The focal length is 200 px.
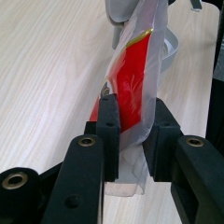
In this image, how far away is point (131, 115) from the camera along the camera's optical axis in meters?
0.099

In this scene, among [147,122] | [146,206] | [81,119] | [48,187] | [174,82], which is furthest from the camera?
[174,82]

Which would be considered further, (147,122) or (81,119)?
(81,119)

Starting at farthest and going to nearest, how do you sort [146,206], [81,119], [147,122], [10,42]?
[10,42]
[81,119]
[146,206]
[147,122]

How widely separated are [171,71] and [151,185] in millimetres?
213

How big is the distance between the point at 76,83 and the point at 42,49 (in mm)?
105

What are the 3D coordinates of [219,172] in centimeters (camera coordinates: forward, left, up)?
(6.0, -3.2, -1.8)

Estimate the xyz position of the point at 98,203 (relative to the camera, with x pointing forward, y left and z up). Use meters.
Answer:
(0.051, 0.003, -0.023)

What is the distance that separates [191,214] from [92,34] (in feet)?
1.336

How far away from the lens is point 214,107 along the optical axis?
0.434m

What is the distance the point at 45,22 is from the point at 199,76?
1.096 feet

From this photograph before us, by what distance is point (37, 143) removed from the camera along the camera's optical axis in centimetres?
31.5

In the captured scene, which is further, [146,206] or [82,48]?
[82,48]

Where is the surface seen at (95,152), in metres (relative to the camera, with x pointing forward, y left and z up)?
(0.070, 0.006, -0.014)

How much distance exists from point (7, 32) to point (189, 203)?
1.516 ft

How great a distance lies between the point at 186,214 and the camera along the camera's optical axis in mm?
67

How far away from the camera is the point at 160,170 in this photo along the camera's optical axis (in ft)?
0.287

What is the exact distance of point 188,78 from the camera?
0.378m

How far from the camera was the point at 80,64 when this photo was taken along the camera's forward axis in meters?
0.384

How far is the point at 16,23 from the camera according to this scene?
42.5cm

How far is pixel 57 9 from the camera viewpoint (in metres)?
0.447

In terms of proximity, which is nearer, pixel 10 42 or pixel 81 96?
pixel 81 96

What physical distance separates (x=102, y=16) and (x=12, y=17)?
192 mm
